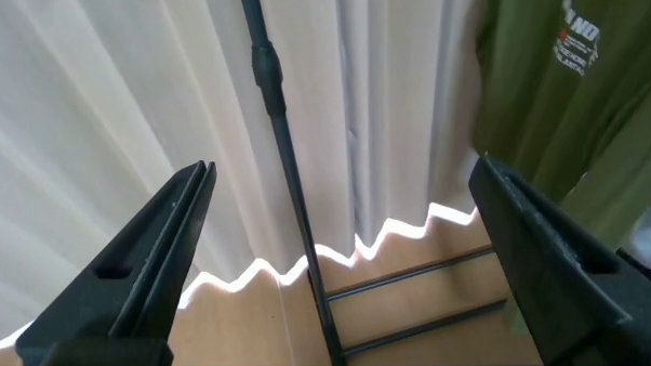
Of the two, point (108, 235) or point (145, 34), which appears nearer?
point (145, 34)

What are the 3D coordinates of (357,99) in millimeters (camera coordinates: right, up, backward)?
(64, 174, -732)

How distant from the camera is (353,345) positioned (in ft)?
3.228

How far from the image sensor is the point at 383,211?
1.094 m

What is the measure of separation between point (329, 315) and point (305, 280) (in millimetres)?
205

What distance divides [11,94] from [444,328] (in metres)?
1.114

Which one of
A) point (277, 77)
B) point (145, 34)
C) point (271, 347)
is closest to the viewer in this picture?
point (277, 77)

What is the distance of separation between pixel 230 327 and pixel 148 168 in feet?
1.895

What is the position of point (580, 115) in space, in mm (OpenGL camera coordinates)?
(377, 100, -529)

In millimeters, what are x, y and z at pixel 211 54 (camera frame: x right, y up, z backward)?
(-204, 228, -617)

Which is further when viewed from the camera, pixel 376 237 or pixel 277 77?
pixel 376 237

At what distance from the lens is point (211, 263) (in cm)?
107.5

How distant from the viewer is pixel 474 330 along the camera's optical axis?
978mm

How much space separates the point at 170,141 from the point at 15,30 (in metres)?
0.284

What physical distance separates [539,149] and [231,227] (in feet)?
2.471

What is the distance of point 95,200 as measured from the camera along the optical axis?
0.782 m

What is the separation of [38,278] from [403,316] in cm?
101.2

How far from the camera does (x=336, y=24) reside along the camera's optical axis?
0.605 m

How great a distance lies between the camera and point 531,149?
660mm

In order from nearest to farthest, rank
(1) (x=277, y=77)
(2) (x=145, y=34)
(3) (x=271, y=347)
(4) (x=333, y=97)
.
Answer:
(1) (x=277, y=77) → (2) (x=145, y=34) → (4) (x=333, y=97) → (3) (x=271, y=347)

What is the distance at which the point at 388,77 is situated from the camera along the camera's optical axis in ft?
2.472

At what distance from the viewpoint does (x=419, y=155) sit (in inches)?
36.75

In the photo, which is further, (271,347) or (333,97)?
(271,347)
